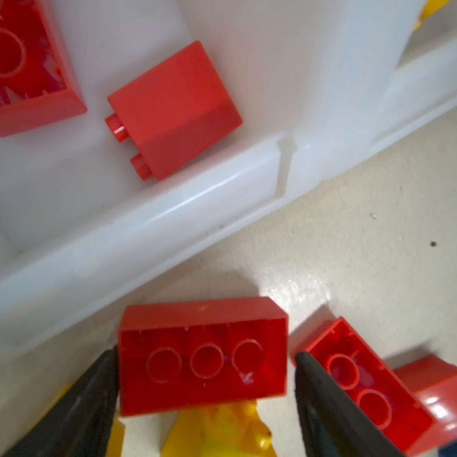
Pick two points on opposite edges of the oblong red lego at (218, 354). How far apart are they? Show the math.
True span ≈ 6.3 cm
Edge pixels: (119, 361), (287, 350)
Apparent span = √((287 - 119)² + (361 - 350)²) = 168 px
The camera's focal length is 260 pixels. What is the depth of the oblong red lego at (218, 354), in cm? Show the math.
Depth = focal length × true span / apparent span = 260 × 6.3 / 168 = 9.8 cm
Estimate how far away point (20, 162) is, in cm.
9.6
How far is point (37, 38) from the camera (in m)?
0.087
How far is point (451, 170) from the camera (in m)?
0.134
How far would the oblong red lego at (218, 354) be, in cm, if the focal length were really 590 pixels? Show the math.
Depth = focal length × true span / apparent span = 590 × 6.3 / 168 = 22.1 cm
